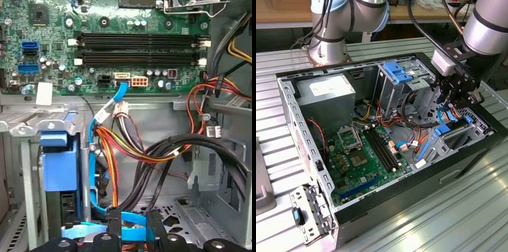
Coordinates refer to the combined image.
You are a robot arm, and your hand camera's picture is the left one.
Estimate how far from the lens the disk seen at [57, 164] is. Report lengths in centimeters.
16.3 centimeters.
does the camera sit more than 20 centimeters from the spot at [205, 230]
Yes.
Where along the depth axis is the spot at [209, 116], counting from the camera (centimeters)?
28.6 centimeters.
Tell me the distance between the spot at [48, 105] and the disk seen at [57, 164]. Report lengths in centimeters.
15.5 centimeters.
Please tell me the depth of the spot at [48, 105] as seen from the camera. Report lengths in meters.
0.301 meters.
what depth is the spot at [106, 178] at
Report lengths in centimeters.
31.3 centimeters.
